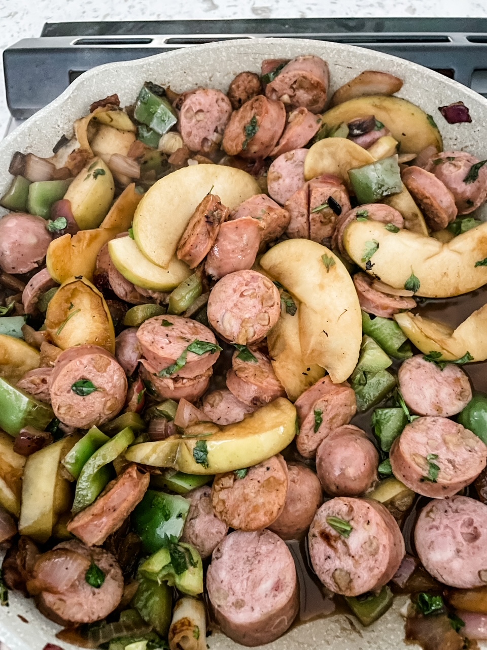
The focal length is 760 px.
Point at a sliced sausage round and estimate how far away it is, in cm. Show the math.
Position in the image: (354, 545)
Edges: (341, 496), (368, 590)
Span in pixels = √((368 − 341)² + (590 − 496)²) = 98 px
True span ≈ 2.9 cm
Distance from the camera = focal length × true span / span in pixels = 760 × 2.9 / 98 = 22.5 cm
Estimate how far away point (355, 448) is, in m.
0.239
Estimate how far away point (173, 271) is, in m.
0.262
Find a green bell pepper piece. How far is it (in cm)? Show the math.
Position in the image: (99, 469)
Edges: (73, 513), (128, 427)
Span in pixels = √((128 − 73)² + (513 − 427)²) = 102 px
True span ≈ 3.1 cm
Distance from the camera = focal length × true span / span in pixels = 760 × 3.1 / 102 = 23.1 cm
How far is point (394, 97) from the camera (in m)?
0.282
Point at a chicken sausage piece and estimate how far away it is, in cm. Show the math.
Position in the image: (253, 586)
Edges: (248, 533), (258, 645)
Span in pixels = √((258 − 248)² + (645 − 533)²) = 112 px
True span ≈ 3.4 cm
Distance from the camera = focal length × true span / span in pixels = 760 × 3.4 / 112 = 23.1 cm
